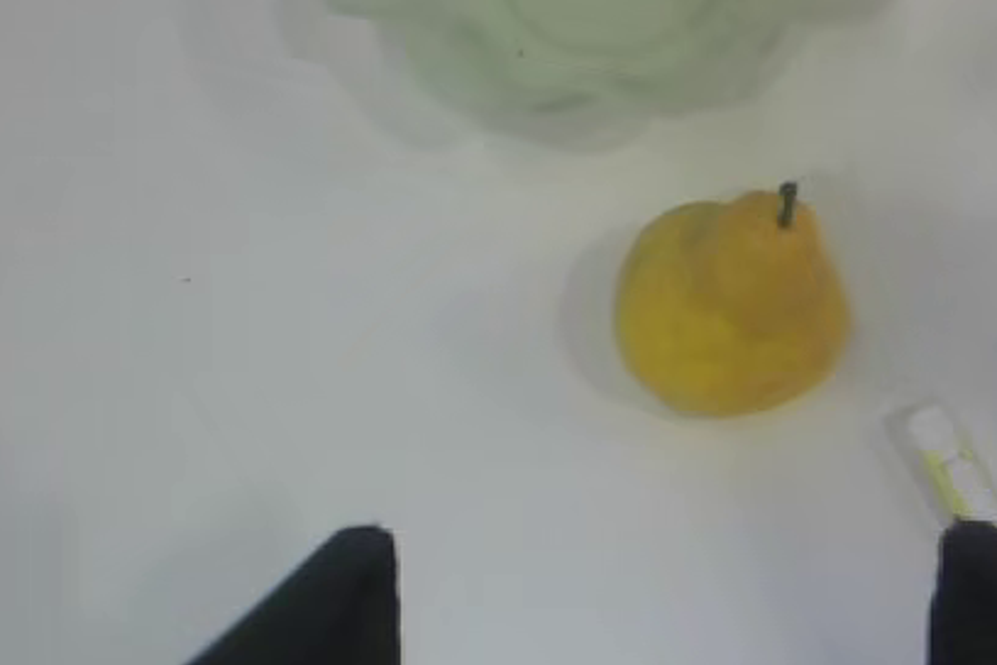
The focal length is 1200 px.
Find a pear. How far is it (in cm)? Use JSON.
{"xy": [731, 309], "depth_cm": 35.4}
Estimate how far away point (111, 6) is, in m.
0.498
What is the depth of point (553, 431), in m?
0.411
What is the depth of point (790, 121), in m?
0.455
